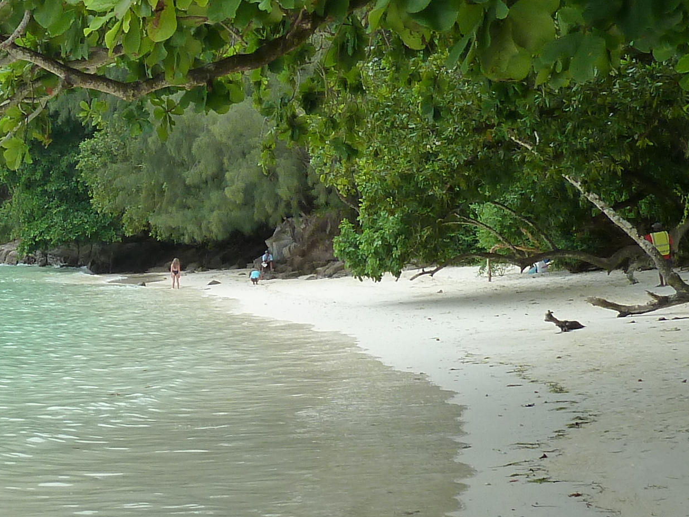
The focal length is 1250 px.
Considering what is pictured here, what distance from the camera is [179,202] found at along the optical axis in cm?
3978

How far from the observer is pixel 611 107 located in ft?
65.7

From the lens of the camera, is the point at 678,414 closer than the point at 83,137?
Yes

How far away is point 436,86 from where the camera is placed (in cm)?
1065

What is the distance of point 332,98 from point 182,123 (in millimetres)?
28906

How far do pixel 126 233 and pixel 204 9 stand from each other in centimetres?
4357

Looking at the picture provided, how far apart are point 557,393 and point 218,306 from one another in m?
16.8

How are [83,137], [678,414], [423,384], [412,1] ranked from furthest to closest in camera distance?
[83,137], [423,384], [678,414], [412,1]

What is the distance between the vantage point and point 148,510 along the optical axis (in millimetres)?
7570

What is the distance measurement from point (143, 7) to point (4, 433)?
818 centimetres

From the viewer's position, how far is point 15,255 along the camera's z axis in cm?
5710

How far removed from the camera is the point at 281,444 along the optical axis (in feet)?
32.9

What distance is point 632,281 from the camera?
24347 mm

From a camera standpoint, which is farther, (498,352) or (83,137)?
(83,137)

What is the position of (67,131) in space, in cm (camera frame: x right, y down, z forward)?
(-1138, -529, 5069)

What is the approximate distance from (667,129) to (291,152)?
15.2 meters

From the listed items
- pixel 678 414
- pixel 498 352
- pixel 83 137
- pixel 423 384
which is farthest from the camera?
pixel 83 137

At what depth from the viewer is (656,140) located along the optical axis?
2324 cm

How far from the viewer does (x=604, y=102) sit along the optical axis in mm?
19700

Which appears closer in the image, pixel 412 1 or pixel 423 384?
pixel 412 1

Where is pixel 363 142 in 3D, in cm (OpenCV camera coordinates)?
(14, -104, 1152)

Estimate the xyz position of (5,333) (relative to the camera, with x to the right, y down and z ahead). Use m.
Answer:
(-5.83, 1.33, 21.05)

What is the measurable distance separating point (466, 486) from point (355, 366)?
761 cm
